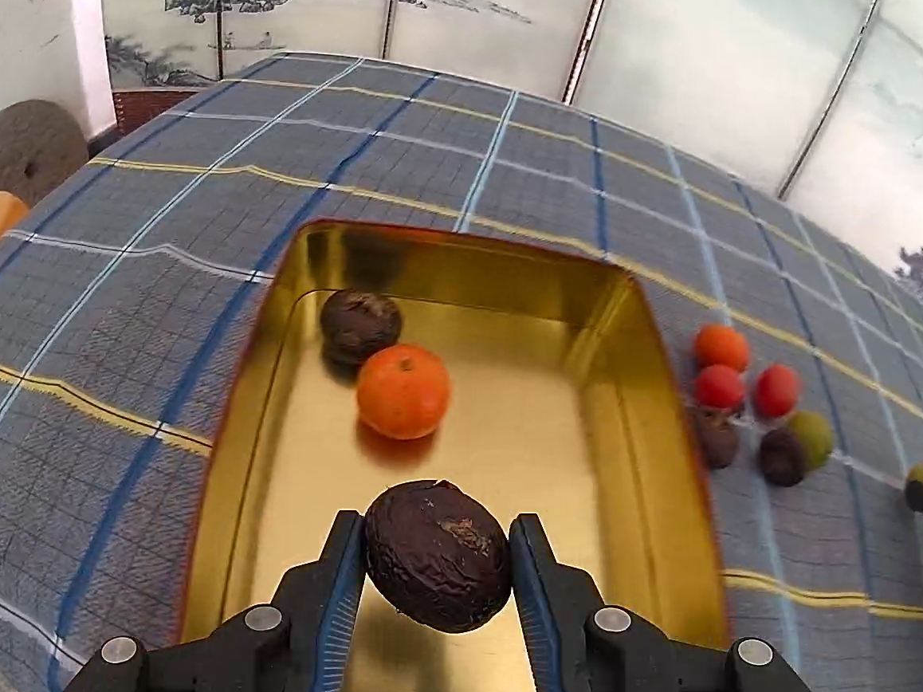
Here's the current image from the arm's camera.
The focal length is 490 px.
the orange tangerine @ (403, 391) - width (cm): 4
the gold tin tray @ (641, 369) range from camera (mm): 224
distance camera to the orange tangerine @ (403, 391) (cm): 20
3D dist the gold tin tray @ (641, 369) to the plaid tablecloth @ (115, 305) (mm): 286
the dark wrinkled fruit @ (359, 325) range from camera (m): 0.22
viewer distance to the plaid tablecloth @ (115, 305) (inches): 9
